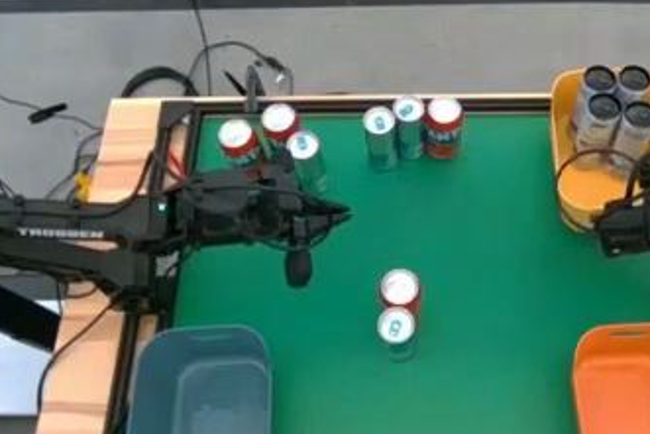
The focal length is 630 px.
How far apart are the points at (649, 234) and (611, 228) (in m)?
0.046
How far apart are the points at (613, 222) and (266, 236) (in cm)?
44.8
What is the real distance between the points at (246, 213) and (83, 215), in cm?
18.8
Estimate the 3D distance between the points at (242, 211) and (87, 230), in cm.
18.0
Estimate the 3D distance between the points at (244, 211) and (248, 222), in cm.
1.7
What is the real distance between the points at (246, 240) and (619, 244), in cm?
48.2
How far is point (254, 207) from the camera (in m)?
0.818
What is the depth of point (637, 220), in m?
0.778
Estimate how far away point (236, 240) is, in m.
0.813
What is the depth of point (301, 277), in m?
0.804
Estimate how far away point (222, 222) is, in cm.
75.5
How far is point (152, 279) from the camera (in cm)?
92.5
